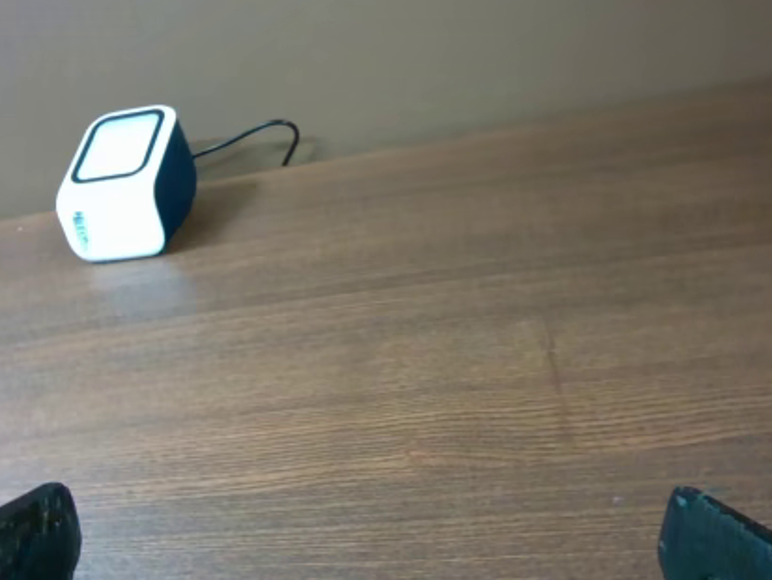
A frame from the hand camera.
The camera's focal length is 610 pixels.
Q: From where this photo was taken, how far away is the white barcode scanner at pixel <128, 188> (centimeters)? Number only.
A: 47.5
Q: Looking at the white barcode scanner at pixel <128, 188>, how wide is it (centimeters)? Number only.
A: 11.3
